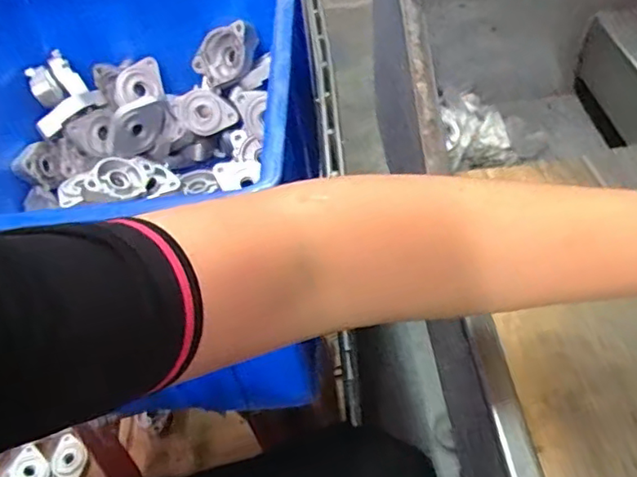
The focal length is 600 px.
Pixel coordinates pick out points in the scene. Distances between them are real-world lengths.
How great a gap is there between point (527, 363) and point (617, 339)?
6.1 centimetres

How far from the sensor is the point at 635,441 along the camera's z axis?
1.081 ft

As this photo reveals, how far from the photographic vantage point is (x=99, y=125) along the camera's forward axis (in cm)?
81.8

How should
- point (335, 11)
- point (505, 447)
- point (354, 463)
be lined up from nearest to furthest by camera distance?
point (505, 447), point (354, 463), point (335, 11)

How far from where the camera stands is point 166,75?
35.78 inches

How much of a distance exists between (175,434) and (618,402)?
3.069 ft

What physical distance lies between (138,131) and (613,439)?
2.288 ft

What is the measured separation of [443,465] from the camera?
1.133 m

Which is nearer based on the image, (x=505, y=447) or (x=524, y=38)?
(x=505, y=447)

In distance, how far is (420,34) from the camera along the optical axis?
1.480 ft

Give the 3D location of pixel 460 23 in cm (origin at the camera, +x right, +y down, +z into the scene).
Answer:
(16.0, -24.3, 67.3)

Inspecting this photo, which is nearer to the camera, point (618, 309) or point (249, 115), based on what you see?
point (618, 309)

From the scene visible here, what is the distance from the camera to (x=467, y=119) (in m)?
0.662

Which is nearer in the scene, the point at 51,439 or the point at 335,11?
the point at 51,439

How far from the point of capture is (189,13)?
854 mm

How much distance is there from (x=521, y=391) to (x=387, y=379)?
3.046 ft

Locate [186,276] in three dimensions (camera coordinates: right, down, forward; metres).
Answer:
(-0.057, 0.016, 0.256)

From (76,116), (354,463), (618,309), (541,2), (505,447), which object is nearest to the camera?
(505,447)

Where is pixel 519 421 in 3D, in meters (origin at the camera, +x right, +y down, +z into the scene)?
(0.109, 0.099, 0.321)

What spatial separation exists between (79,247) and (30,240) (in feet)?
0.062

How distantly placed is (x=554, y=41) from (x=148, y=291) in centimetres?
61.6

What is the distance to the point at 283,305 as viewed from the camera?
0.277 meters

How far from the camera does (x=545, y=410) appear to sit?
34.5cm
